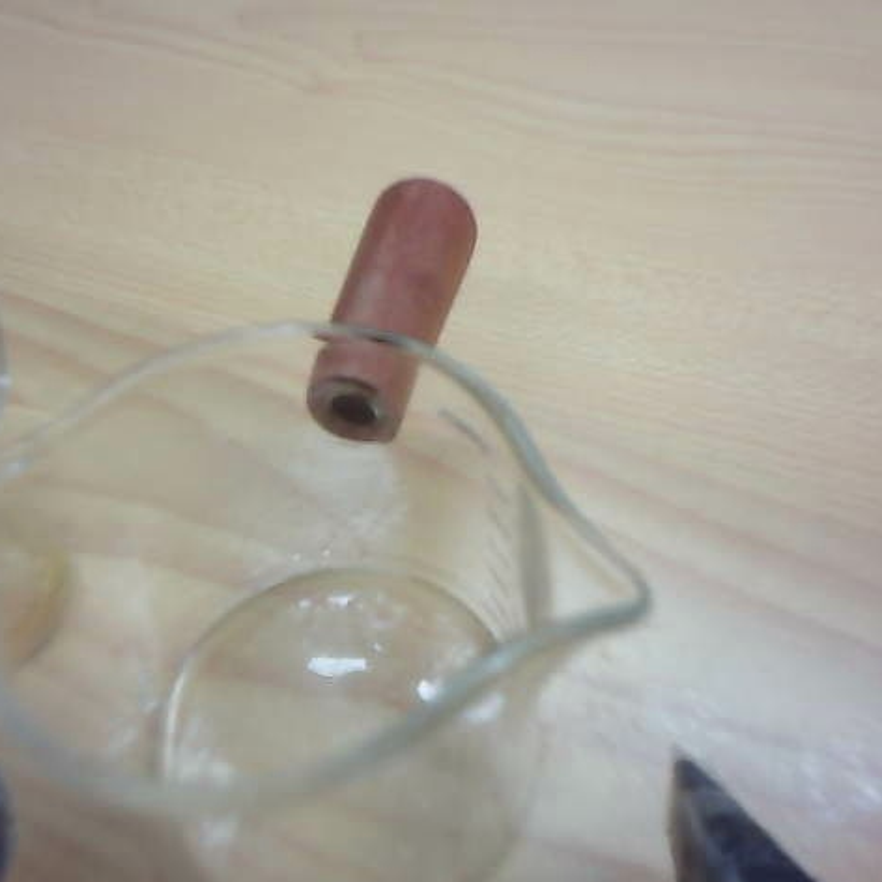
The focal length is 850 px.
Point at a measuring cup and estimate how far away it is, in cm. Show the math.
Position in the image: (301, 653)
Edges: (75, 789), (528, 437)
Span in the image = sqrt((528 - 75)^2 + (789 - 437)^2) = 574 px
Actual span: about 9.5 cm
Depth = focal length * actual span / span in the image = 850 * 9.5 / 574 = 14.1 cm
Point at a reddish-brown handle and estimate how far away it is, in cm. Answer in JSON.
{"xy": [413, 253], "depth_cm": 13.0}
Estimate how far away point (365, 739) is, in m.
0.127
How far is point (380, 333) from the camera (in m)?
0.116
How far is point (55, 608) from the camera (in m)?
0.146
